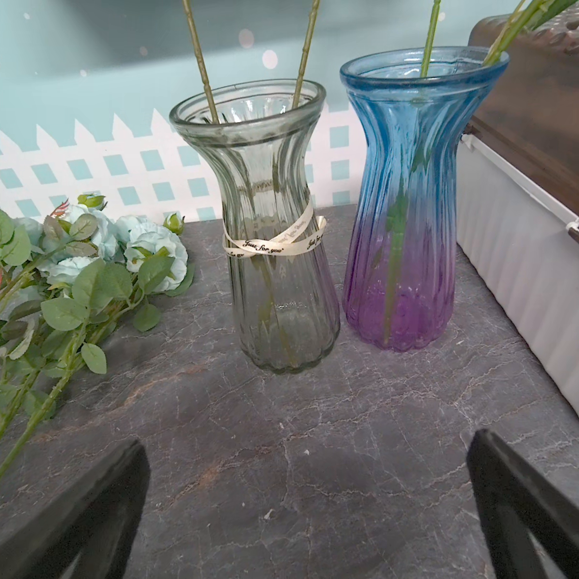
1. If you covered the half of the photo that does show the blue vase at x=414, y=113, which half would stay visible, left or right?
Left
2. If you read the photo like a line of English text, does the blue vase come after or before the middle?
After
